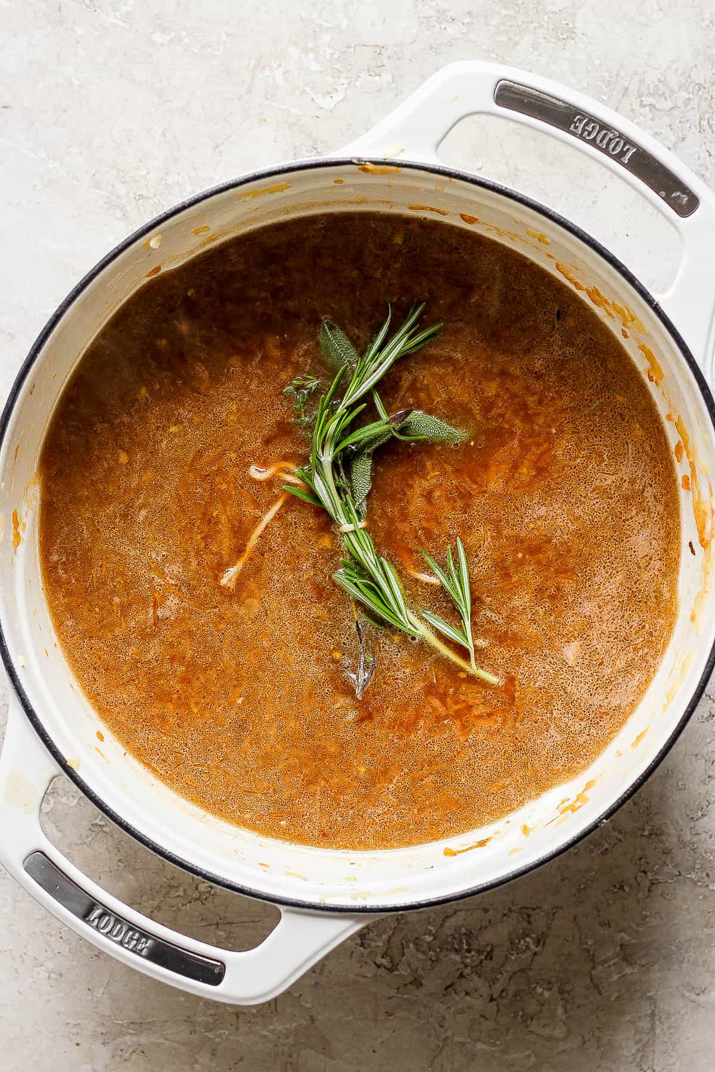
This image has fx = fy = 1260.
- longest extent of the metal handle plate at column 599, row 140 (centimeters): 8.3
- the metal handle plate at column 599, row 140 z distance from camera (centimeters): 44.9
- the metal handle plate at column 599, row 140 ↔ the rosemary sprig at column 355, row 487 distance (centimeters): 15.8
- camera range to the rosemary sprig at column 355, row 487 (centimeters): 50.1
